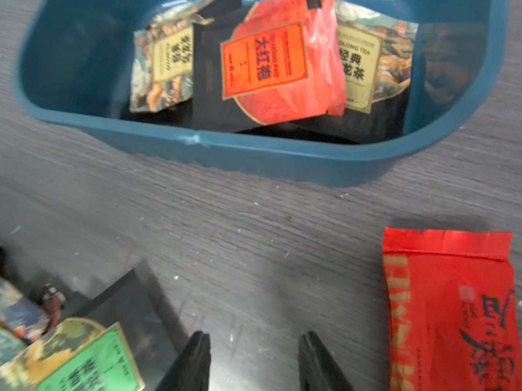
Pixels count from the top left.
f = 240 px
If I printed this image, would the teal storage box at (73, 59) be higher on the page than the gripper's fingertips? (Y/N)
Y.
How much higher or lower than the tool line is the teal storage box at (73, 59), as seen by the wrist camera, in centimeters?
9.5 up
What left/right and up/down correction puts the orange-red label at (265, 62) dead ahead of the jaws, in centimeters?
0.2 to the right, 9.2 up
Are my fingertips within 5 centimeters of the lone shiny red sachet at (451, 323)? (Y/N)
N.
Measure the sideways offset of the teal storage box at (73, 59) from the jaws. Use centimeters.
13.1 to the left
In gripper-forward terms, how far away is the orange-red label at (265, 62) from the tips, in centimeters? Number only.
8.3
